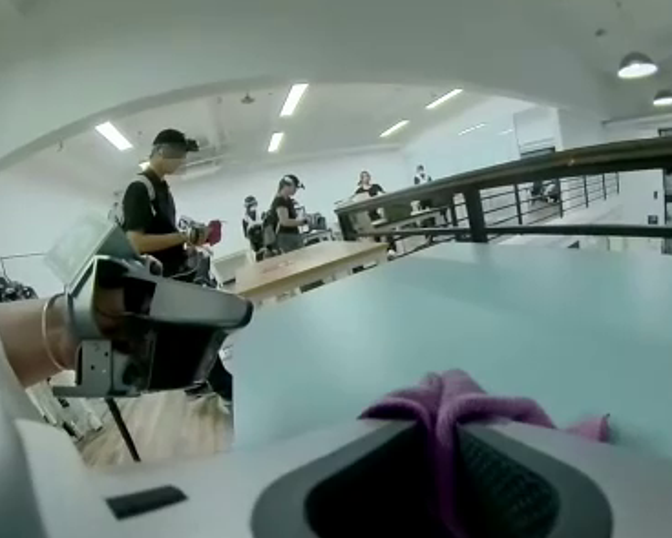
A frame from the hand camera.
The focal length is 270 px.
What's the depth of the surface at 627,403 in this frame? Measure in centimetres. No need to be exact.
Somewhere near 14 cm.
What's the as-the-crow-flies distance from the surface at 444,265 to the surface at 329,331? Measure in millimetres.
Looks like 410 mm.
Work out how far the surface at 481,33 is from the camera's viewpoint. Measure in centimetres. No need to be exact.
That's 232 cm.
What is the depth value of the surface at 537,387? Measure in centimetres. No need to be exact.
It's roughly 22 cm from the lens.
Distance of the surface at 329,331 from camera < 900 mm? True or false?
True
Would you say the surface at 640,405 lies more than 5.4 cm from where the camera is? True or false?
True
